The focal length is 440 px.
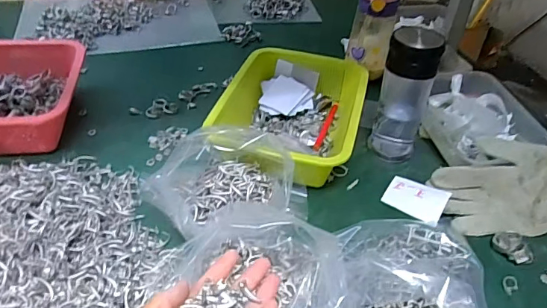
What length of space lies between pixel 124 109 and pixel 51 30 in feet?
0.980

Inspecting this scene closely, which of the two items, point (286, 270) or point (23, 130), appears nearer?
point (286, 270)

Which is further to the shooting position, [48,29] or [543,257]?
[48,29]

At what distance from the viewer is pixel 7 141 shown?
0.590m

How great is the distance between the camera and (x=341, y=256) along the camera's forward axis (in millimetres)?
466

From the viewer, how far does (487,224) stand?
544 mm

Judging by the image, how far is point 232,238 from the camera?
46.5 cm

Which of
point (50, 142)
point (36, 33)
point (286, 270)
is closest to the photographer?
point (286, 270)

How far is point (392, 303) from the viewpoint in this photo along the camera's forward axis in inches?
17.20

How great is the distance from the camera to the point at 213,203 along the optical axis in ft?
1.667

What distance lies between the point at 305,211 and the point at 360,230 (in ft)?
0.272

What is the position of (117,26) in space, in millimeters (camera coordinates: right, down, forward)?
(-319, -261, 906)

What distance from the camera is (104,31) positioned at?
35.09 inches

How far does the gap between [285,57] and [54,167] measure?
386mm

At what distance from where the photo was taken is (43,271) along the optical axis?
1.418 feet

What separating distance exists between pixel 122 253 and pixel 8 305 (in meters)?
0.113

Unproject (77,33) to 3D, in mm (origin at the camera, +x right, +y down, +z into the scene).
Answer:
(-382, -235, 863)

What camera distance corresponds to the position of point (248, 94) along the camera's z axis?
702 millimetres

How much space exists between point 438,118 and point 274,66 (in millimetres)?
275

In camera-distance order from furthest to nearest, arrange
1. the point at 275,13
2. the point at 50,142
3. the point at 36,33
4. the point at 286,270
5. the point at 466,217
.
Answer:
the point at 275,13 > the point at 36,33 > the point at 50,142 > the point at 466,217 > the point at 286,270

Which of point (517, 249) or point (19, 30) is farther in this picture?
point (19, 30)

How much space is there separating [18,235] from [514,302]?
51.9cm

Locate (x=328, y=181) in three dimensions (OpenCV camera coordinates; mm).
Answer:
(76, 38, 610)
